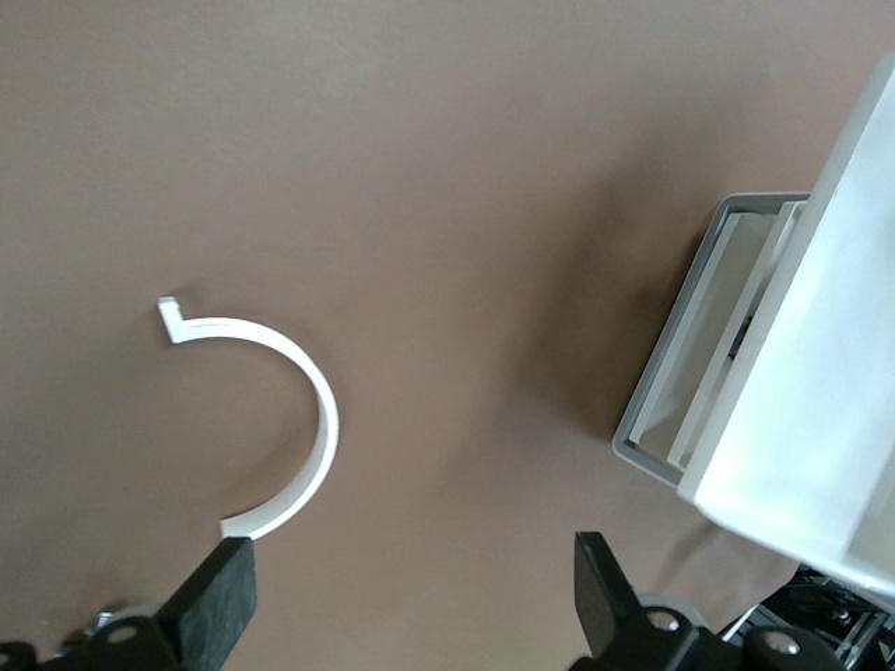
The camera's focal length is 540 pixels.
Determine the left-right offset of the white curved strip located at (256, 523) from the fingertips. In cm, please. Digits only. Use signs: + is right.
-13.1
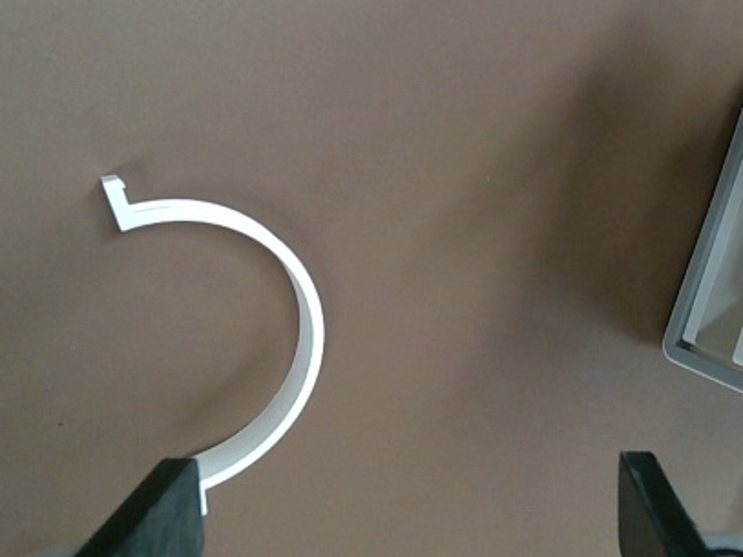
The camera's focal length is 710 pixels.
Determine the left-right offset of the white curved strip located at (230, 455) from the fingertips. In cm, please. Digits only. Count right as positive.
-12.0
